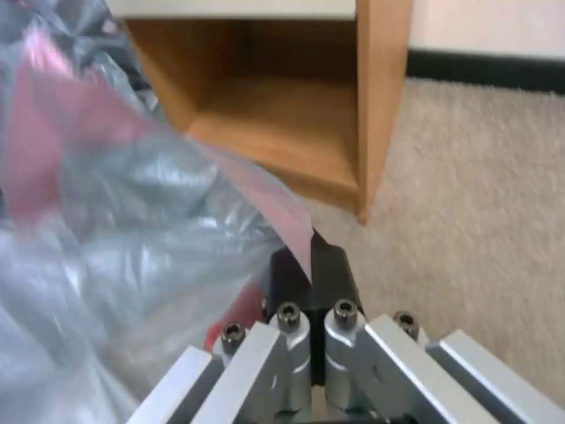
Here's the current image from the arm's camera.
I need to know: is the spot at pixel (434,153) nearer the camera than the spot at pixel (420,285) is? no
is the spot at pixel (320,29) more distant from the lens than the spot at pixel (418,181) yes
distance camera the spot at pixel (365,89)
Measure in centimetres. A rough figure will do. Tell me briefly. Its depth is about 35 cm.
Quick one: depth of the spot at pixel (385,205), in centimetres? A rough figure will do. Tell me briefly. Maybe 53 cm.
